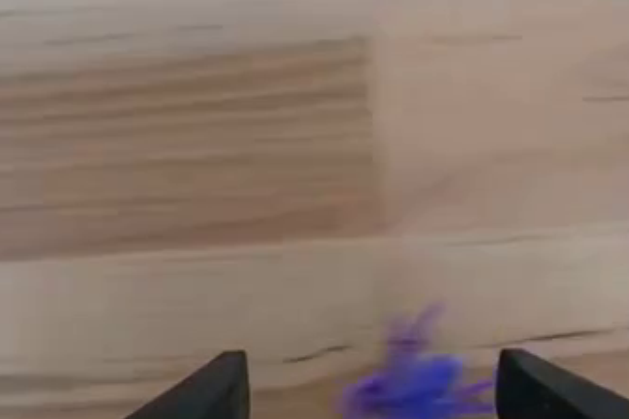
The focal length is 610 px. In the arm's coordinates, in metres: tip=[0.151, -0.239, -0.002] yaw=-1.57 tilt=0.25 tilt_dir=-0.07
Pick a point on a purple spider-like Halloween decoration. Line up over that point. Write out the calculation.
Purple spider-like Halloween decoration: pixel (410, 395)
Where the gripper would land: (377, 359)
Offset right in the image ≈ 0.006 m
Offset up in the image ≈ -0.008 m
Image right, in the arm's axes = (cos(yaw), sin(yaw)) = (cos(-1.57), sin(-1.57)) = (0.001, -1.000)
Image up, in the arm's axes = (-sin(yaw), cos(yaw)) = (1.000, 0.001)
Move = offset right × image right + offset up × image up = 0.006 × (0.001, -1.000) + (-0.008) × (1.000, 0.001) = (-0.008, -0.006) m
Goal = tip + move = (0.151, -0.239) + (-0.008, -0.006) = (0.143, -0.245) m
Distance to move = √((-0.008)² + (-0.006)²) = 0.010 m
Lined up to begin with (within 0.02 m)? 0.010 < 0.02, so yes
